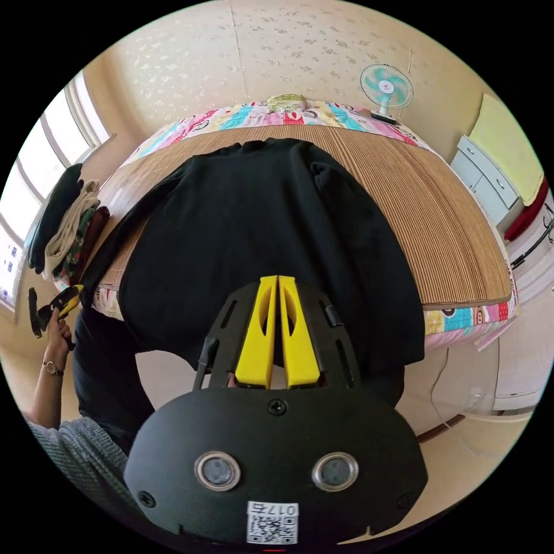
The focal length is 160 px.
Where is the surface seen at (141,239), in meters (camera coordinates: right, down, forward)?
(-0.307, -0.099, 0.286)

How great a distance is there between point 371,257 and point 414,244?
125 mm

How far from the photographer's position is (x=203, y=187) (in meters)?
0.318

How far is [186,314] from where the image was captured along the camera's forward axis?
21.8cm

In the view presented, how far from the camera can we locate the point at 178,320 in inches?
8.47

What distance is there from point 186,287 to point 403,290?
0.345 metres

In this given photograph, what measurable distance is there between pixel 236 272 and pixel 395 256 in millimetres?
267

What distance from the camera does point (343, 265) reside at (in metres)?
0.224

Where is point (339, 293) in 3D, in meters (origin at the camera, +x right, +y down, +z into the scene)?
(0.087, 0.014, 0.214)

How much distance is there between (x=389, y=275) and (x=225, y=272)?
0.259 metres

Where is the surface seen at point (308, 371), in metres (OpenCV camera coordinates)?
(0.013, 0.037, 0.061)

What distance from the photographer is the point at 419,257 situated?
23.8 cm

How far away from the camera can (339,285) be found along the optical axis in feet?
0.713

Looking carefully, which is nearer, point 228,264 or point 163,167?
point 228,264

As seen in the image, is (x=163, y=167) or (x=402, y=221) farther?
(x=163, y=167)

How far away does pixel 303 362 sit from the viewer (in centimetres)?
6.5

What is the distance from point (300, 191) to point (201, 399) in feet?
1.086

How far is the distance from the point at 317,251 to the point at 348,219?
9.9 centimetres

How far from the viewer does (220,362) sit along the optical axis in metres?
0.063

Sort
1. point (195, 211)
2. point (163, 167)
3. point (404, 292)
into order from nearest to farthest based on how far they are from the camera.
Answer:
point (404, 292)
point (195, 211)
point (163, 167)

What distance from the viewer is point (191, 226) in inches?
10.90

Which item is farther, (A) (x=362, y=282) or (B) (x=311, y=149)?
(B) (x=311, y=149)

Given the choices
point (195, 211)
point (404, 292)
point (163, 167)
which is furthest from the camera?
point (163, 167)
